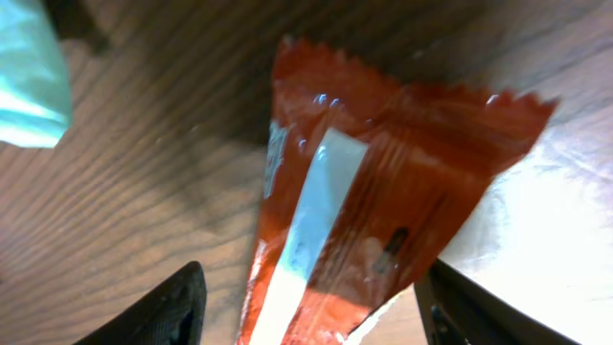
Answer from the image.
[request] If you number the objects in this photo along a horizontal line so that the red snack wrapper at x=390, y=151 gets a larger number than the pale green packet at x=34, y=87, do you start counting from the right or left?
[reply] Left.
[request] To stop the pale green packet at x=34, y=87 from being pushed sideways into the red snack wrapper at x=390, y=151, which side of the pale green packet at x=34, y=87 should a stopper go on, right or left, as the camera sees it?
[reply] Right.
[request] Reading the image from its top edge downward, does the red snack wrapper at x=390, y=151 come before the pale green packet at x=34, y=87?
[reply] No.
